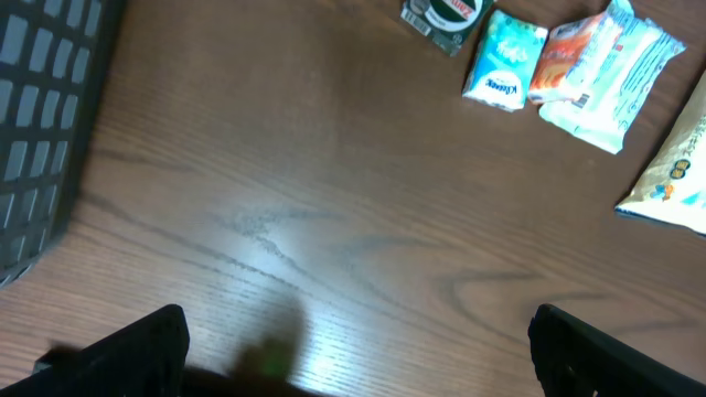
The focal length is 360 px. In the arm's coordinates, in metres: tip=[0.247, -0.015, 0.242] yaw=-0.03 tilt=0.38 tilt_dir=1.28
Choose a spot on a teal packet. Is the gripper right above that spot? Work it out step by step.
Teal packet: at (511, 45)
Going straight down, the gripper lands at: (326, 209)
Gap right in the image ≈ 0.161 m
Gap up in the image ≈ 0.150 m
Image right, in the arm's axes = (cos(yaw), sin(yaw)) = (cos(-0.03), sin(-0.03)) = (1.000, -0.030)
Image up, in the arm's axes = (-sin(yaw), cos(yaw)) = (0.030, 1.000)
Move = gap right × image right + gap up × image up = 0.161 × (1.000, -0.030) + 0.150 × (0.030, 1.000) = (0.166, 0.145) m
Goal = tip + move = (0.247, -0.015) + (0.166, 0.145) = (0.413, 0.130) m
Length of the move = √(0.166² + 0.145²) = 0.220 m
Lined up (within 0.02 m)? 0.220 ≥ 0.02, so no
